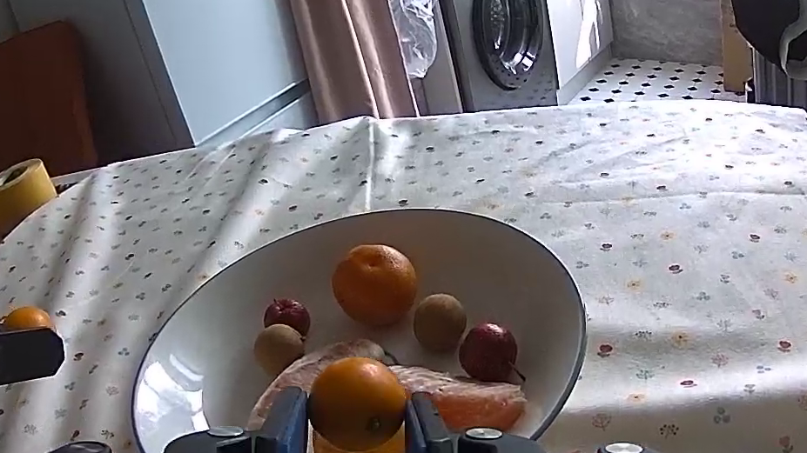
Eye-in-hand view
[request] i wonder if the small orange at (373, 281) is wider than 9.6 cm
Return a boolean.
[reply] false
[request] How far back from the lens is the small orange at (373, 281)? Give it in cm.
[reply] 32.1 cm
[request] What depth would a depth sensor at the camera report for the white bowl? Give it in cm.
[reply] 31.5 cm
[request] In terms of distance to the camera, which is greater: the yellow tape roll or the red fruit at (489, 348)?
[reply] the yellow tape roll
